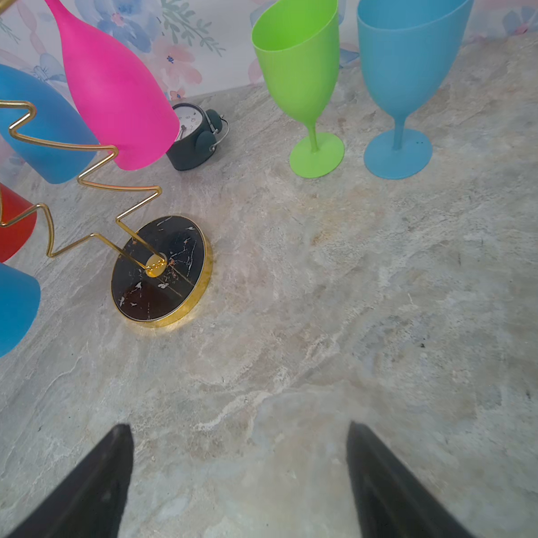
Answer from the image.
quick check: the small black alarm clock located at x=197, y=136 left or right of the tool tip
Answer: Left!
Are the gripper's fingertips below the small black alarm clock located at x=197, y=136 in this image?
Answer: Yes.
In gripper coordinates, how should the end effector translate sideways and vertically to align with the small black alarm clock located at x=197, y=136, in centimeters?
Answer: 5.8 cm left, then 4.9 cm up.
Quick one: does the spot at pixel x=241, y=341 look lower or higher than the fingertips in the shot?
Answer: Higher.
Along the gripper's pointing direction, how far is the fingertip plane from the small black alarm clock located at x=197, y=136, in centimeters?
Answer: 43.3 cm forward.
